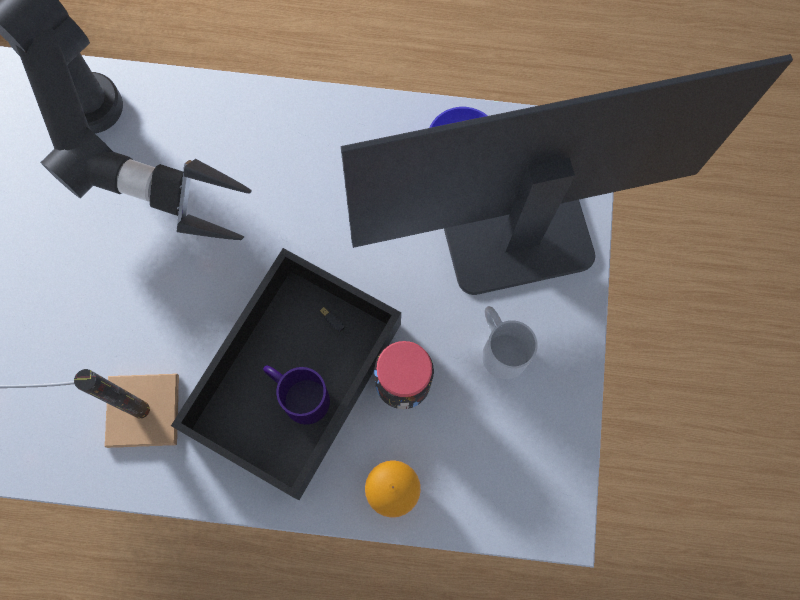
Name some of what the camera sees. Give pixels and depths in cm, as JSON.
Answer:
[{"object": "mug", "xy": [301, 394], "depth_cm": 129.9}, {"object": "monitor", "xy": [540, 171], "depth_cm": 110.4}]

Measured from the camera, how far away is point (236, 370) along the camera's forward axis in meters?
1.31

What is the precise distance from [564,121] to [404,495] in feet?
1.78

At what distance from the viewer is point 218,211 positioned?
1381mm

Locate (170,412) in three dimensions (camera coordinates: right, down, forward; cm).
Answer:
(-33.6, 16.5, 128.1)

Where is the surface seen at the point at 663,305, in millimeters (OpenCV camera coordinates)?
(684, 14, 2276)

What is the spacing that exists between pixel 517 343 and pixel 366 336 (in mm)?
229

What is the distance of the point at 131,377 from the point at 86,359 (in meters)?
0.08

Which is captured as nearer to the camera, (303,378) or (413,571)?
(303,378)

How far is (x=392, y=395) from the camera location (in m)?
1.21

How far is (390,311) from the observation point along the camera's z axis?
4.149 ft

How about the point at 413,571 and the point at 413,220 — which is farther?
the point at 413,571

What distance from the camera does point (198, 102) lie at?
4.695 ft

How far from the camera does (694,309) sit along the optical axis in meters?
2.27

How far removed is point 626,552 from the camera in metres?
2.11

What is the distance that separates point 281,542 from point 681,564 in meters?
0.96

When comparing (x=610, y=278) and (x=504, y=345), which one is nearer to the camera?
(x=504, y=345)

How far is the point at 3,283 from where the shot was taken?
1345 mm
